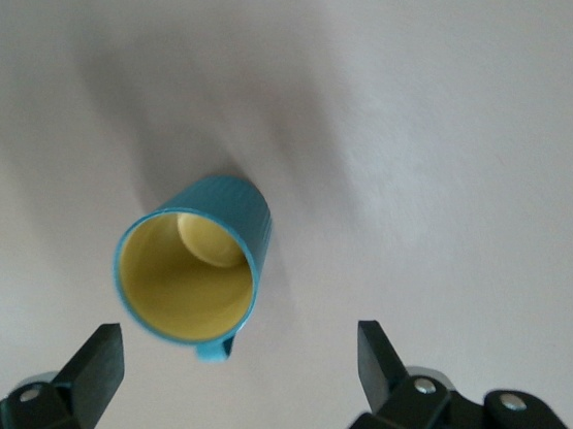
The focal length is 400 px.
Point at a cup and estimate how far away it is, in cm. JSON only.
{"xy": [189, 261], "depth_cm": 29.4}
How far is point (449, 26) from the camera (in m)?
0.256
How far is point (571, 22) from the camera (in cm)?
24.6
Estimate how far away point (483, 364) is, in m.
0.302
